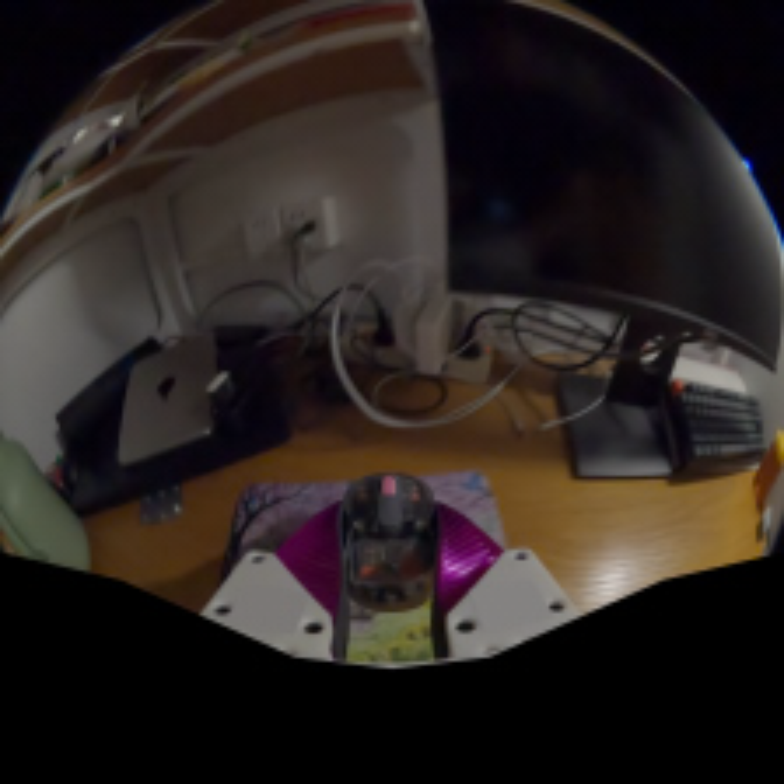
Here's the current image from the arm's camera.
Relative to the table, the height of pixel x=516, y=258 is 212 mm.
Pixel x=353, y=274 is 115 mm above the table.
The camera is 264 mm above the table.
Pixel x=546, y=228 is 239 mm above the table.
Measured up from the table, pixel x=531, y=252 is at 218 mm.
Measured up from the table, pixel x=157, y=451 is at 46 mm.
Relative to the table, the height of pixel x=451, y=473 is 0 mm.
